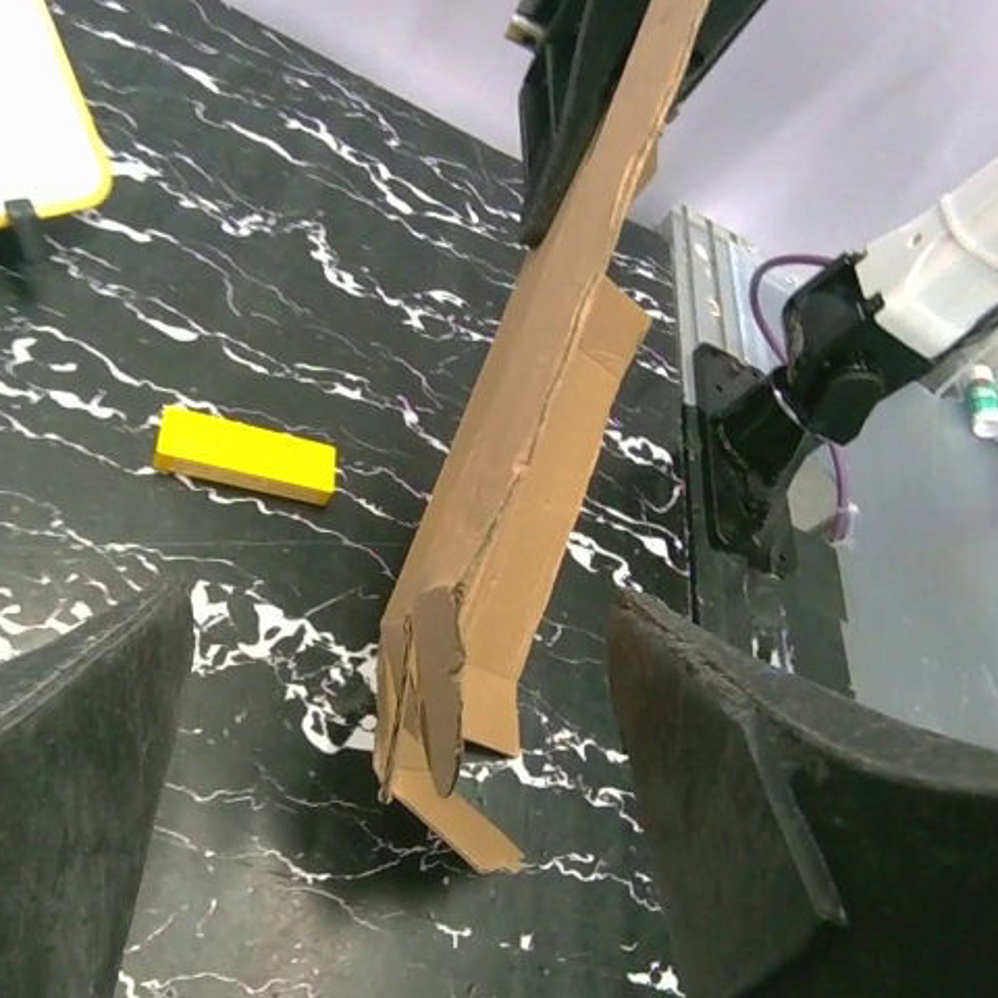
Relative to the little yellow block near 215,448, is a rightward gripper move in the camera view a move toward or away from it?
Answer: away from
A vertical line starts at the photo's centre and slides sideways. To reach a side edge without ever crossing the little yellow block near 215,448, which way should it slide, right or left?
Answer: right
